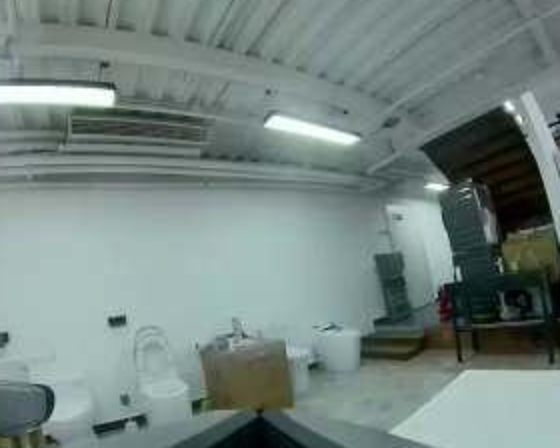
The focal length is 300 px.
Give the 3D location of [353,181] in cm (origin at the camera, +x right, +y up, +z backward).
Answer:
(98.5, 59.1, -405.8)

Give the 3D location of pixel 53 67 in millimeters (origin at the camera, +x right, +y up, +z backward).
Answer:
(-1512, 1114, -1668)

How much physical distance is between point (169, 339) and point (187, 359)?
0.269 meters

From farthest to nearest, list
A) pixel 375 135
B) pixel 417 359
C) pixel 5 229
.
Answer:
pixel 375 135 → pixel 417 359 → pixel 5 229

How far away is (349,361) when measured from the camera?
308.2cm

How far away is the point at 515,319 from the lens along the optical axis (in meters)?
2.430

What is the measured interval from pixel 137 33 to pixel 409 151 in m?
3.275

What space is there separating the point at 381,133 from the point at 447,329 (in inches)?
95.39

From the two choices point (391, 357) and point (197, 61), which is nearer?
point (197, 61)

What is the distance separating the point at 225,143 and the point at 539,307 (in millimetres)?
3672

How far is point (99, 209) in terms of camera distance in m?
2.648

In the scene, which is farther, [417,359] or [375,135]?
[375,135]

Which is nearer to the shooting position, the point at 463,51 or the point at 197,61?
the point at 197,61

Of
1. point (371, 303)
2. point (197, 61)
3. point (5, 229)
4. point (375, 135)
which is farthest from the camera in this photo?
point (371, 303)

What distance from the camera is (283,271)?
3.526 meters

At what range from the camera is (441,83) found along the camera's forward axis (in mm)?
2736

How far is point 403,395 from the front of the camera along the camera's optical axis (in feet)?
7.028

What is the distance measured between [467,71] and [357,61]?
3.871 feet

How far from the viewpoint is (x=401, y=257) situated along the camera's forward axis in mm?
4520

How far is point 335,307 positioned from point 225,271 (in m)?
1.572

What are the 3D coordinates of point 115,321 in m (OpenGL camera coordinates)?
(-1.500, -0.853, -2.423)

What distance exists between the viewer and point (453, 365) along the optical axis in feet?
8.264

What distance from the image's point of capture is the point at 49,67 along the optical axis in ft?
5.433
